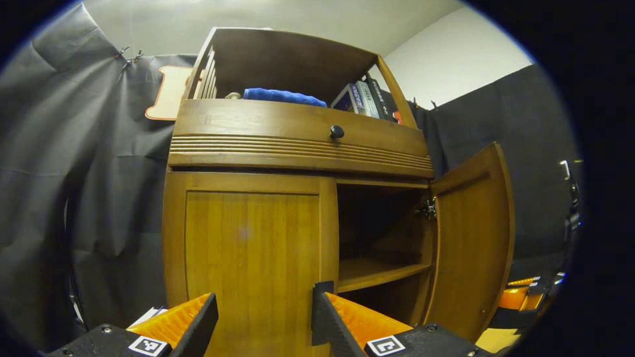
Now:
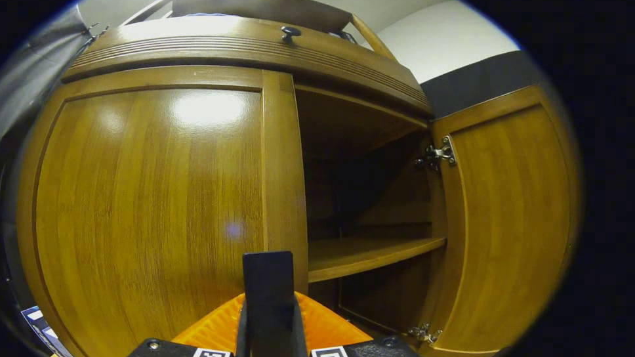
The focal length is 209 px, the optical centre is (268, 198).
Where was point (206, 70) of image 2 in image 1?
[287, 179]
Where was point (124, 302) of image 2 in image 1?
[249, 310]
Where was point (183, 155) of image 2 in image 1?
[283, 239]
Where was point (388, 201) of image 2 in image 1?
[395, 234]
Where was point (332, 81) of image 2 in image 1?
[360, 174]
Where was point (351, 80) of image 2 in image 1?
[372, 171]
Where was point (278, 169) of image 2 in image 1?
[328, 242]
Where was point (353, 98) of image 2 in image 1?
[373, 182]
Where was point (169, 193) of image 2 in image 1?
[277, 257]
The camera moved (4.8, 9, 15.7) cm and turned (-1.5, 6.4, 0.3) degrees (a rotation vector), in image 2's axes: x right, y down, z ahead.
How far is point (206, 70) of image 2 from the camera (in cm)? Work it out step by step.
In image 1: (287, 179)
Lens distortion: too large to triangulate
Depth: about 14.9 cm
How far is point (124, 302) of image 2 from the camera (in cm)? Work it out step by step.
In image 1: (249, 310)
Lens distortion: too large to triangulate
Depth: about 10.8 cm
